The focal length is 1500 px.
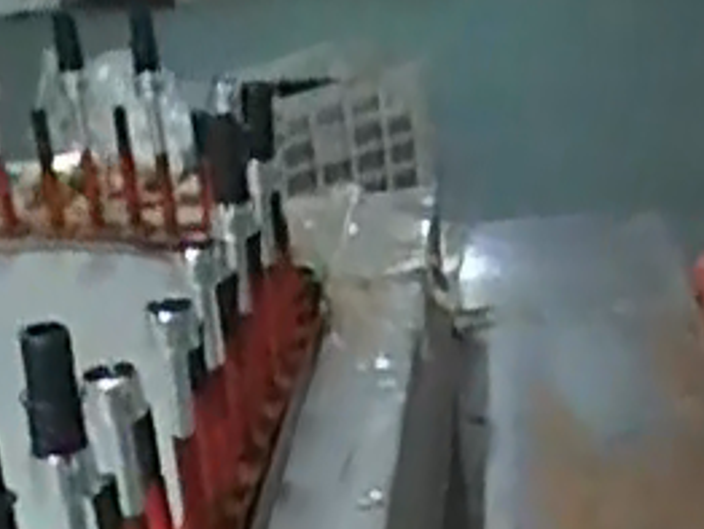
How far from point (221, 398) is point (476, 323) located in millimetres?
1060

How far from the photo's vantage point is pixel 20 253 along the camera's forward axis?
1.863 metres

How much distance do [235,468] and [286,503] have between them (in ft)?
0.196

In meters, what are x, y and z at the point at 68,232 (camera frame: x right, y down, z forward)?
(-0.374, -0.043, 1.964)

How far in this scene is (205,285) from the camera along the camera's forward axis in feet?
3.626

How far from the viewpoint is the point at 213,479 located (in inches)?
43.25

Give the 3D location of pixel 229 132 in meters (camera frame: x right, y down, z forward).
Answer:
(-0.097, -0.105, 1.196)

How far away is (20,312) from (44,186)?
384 millimetres

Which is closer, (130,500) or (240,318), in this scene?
(130,500)

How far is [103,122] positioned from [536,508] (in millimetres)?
834

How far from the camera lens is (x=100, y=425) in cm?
85.2

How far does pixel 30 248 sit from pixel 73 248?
5.4 centimetres

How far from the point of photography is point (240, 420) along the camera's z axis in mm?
1170

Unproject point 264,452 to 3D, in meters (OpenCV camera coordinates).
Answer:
(-0.072, 0.156, 1.237)

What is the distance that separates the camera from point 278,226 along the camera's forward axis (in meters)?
1.465

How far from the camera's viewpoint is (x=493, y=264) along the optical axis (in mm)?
2599

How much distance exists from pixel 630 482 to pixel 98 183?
88.9 cm

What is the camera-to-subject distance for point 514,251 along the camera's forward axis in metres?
2.624

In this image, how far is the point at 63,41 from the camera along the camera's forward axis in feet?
6.104
